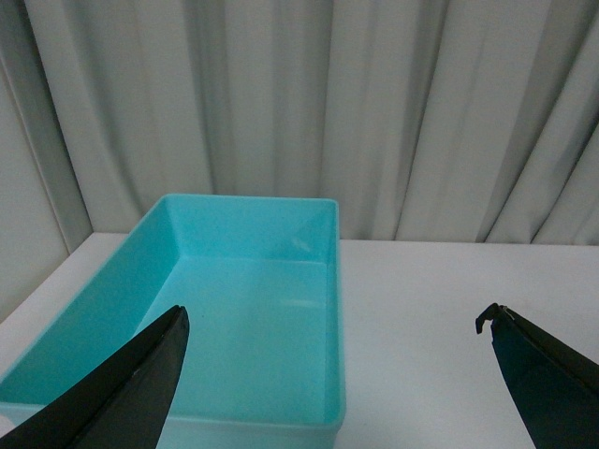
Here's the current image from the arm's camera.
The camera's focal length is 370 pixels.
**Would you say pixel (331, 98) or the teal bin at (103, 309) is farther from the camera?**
pixel (331, 98)

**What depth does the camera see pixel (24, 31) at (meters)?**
0.459 meters

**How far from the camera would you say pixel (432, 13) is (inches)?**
17.1 inches

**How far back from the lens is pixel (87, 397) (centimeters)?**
6.7 centimeters

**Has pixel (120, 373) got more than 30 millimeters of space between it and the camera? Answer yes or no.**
yes

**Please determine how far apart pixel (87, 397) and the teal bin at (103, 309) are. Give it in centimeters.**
34.4 centimeters

